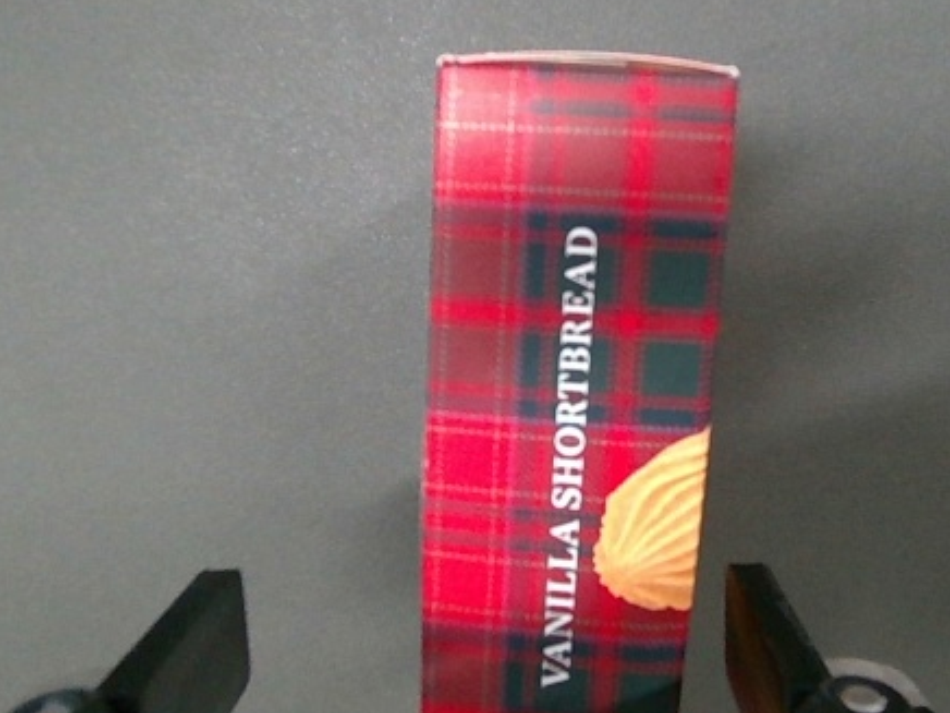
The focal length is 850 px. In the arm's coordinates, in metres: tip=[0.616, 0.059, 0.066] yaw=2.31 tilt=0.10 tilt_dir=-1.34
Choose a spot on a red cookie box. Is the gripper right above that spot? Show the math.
Red cookie box: pixel (574, 467)
Spot straight below the gripper: (479, 574)
Error right in the image ~ 0.020 m
Error up in the image ~ 0.033 m
Image right, in the arm's axes = (cos(yaw), sin(yaw)) = (cos(2.31), sin(2.31)) = (-0.674, 0.739)
Image up, in the arm's axes = (-sin(yaw), cos(yaw)) = (-0.739, -0.674)
Move = error right * image right + error up * image up = 0.020 * (-0.674, 0.739) + 0.033 * (-0.739, -0.674) = (-0.038, -0.007) m
Goal = tip + move = (0.616, 0.059) + (-0.038, -0.007) = (0.578, 0.052) m
Length of the move = sqrt((-0.038)**2 + (-0.007)**2) = 0.039 m
Lined up (within 0.02 m)? 0.039 >= 0.02, so no
